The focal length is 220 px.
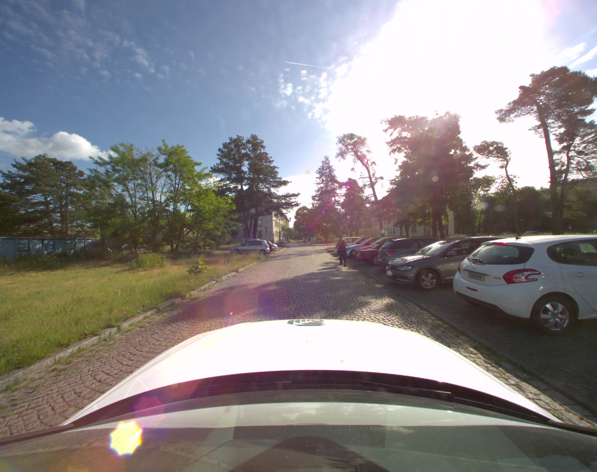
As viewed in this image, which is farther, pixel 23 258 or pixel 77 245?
pixel 77 245

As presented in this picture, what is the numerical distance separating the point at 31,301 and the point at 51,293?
60 cm

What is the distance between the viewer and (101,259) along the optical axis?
1637 cm

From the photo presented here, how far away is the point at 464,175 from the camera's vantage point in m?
19.1

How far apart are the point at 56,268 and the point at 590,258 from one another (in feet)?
65.7

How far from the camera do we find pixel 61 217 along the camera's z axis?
154ft

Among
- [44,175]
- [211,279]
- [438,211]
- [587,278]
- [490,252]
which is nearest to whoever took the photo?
[587,278]

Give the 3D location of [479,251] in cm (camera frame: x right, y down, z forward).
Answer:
(357, 33, 452)

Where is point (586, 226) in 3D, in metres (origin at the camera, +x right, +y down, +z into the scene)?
(93.02, -2.68, 73.35)

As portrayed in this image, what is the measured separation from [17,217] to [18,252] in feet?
130

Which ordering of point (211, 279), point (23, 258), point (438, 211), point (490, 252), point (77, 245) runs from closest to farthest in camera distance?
point (490, 252), point (211, 279), point (23, 258), point (77, 245), point (438, 211)

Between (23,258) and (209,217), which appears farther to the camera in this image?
(209,217)

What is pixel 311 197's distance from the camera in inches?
2654

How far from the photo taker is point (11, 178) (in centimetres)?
3859

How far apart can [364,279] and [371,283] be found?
616mm

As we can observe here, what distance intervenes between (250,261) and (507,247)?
41.5 ft

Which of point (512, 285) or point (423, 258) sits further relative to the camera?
point (423, 258)

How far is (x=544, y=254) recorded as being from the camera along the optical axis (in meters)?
3.62

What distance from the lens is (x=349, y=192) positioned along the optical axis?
59338 millimetres

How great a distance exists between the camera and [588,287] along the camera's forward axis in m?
3.42

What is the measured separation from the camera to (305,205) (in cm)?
7975

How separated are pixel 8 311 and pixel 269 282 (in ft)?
20.2

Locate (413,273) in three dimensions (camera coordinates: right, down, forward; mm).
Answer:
(3151, 1082, 6357)
